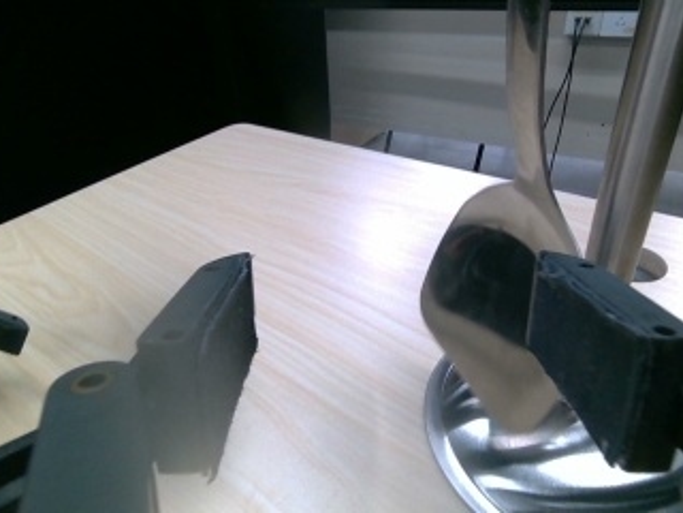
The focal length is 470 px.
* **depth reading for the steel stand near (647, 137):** 14 centimetres
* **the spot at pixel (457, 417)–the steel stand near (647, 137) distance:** 16 centimetres
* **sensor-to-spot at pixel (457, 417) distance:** 25 centimetres
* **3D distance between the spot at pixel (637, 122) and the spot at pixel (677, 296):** 22 centimetres
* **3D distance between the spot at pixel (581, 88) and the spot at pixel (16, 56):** 130 centimetres
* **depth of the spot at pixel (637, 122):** 14 centimetres
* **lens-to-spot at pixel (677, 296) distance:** 31 centimetres
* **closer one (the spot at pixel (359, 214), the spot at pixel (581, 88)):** The spot at pixel (359, 214)
